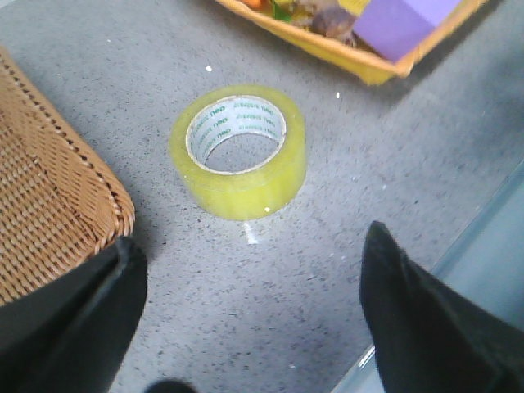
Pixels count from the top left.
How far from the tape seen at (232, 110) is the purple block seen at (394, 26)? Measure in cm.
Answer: 16.2 cm
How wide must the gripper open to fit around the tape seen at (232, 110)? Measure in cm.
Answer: 10.5 cm
